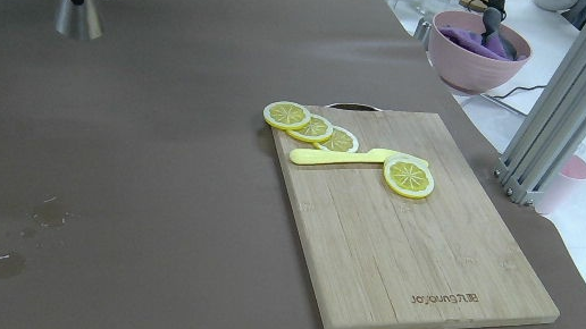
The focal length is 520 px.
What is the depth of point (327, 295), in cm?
47.0
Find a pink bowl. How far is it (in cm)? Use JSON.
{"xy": [468, 72], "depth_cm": 96.4}
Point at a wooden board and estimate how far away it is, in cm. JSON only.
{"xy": [395, 262], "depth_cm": 51.3}
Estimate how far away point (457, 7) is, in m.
1.27
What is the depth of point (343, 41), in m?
0.85
